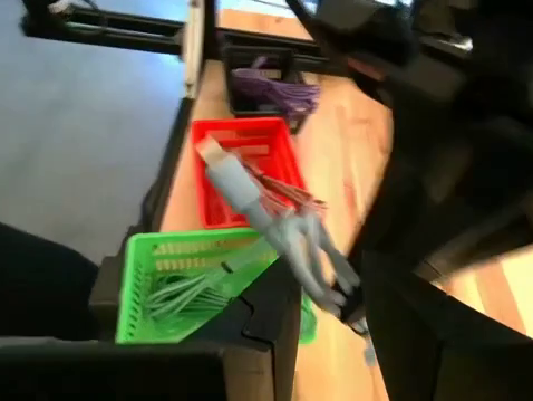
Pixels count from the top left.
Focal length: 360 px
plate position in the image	no plate in this image
lateral and vertical end effector move to the green basket at (178, 293)	12 centimeters left, 14 centimeters down
